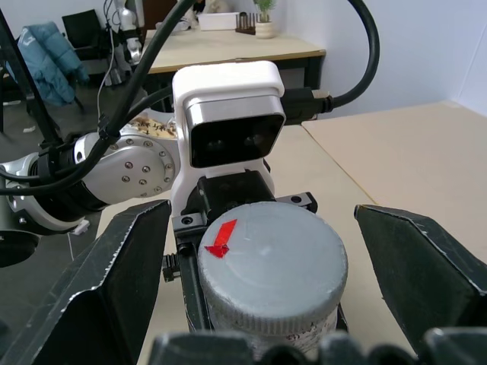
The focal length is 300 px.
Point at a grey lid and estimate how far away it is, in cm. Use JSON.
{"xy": [272, 262], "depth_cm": 8.6}
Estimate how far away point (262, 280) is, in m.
0.08
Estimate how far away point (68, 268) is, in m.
0.06
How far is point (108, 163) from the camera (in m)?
0.21
